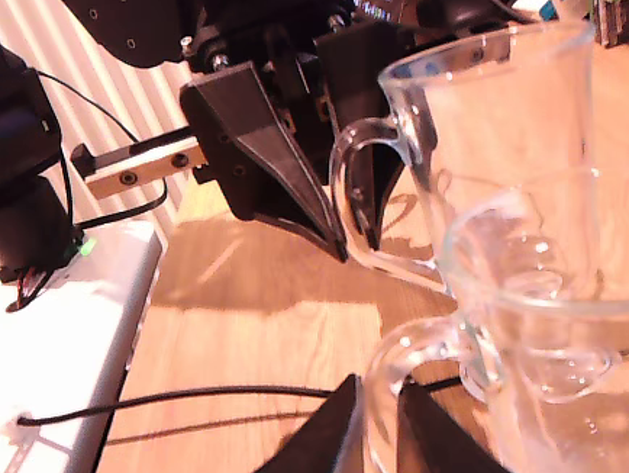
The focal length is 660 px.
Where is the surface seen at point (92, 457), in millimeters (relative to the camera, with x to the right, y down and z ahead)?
(-115, 116, 353)

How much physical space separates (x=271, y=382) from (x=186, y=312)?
110mm

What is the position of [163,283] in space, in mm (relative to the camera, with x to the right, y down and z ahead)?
(-107, 34, 477)

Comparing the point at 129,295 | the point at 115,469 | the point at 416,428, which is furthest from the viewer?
the point at 129,295

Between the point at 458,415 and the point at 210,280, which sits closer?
the point at 458,415

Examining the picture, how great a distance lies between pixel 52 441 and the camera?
0.355 meters

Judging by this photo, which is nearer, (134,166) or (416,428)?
(416,428)

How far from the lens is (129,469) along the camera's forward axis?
0.324 meters

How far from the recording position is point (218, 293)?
1.448 feet

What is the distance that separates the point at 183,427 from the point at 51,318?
7.12 inches

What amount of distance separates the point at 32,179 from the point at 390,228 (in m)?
0.275

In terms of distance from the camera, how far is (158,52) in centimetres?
34.4

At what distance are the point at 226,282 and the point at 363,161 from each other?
0.261 metres

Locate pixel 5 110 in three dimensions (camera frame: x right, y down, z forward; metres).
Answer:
(-0.214, -0.087, 0.484)

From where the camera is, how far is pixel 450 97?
0.183 metres

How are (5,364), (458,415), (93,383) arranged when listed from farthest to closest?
(5,364)
(93,383)
(458,415)

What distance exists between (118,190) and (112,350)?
0.189 metres

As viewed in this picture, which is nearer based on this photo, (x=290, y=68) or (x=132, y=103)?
(x=290, y=68)

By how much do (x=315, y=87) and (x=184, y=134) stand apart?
2.14 inches

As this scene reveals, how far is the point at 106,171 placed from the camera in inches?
10.27

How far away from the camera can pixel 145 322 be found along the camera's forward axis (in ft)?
1.440

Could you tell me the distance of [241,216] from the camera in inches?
10.46

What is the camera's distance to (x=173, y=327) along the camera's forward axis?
42.3cm
